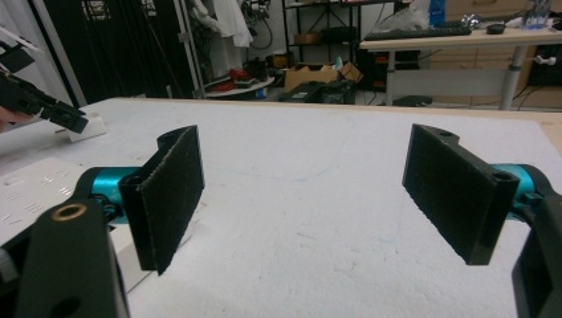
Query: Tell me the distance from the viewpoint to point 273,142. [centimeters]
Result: 34.9 cm
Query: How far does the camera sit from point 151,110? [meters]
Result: 0.541 m
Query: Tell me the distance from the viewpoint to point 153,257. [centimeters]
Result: 7.4 cm
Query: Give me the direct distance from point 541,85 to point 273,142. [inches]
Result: 92.2 in
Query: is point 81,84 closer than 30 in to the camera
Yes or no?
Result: no
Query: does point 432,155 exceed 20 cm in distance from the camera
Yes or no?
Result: no
